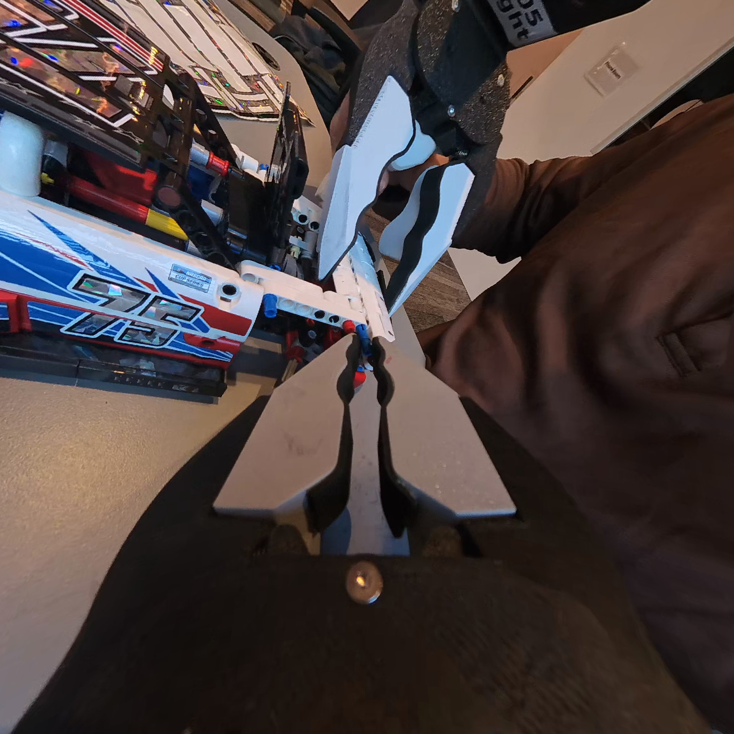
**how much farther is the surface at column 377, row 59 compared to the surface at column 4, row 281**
around 2.2 inches

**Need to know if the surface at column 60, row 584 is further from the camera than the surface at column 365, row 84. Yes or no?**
no

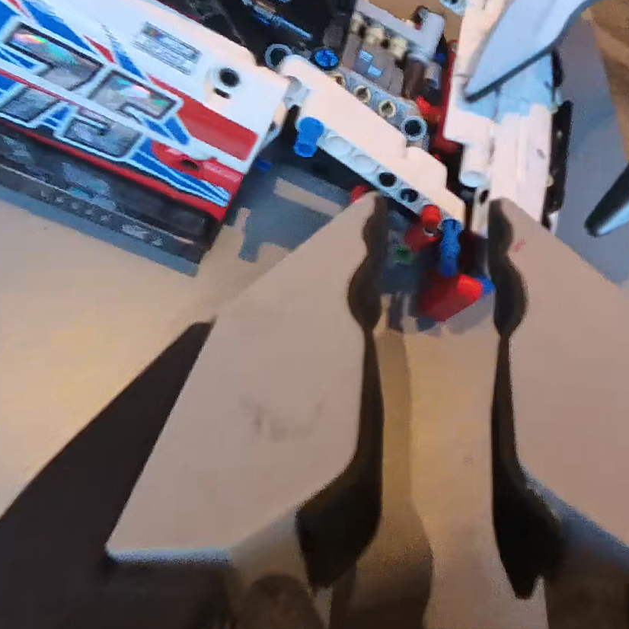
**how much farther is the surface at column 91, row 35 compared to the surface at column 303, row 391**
around 1.9 inches

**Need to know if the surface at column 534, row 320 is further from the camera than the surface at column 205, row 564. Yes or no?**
yes

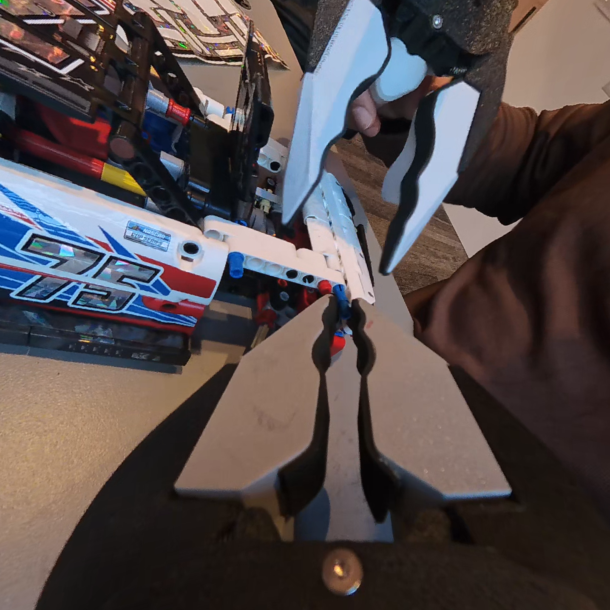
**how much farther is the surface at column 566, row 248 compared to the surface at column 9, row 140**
around 4.5 inches

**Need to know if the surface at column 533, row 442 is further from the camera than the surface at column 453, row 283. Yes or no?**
no

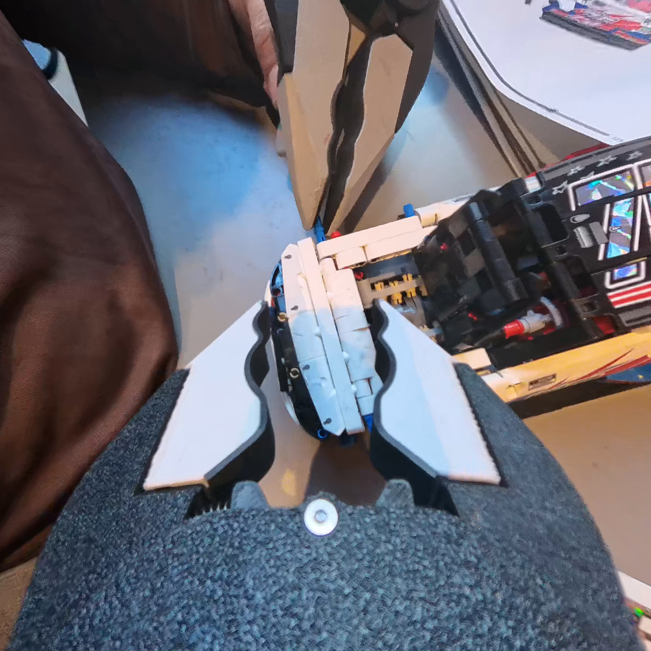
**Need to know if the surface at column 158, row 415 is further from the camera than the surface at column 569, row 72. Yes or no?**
no

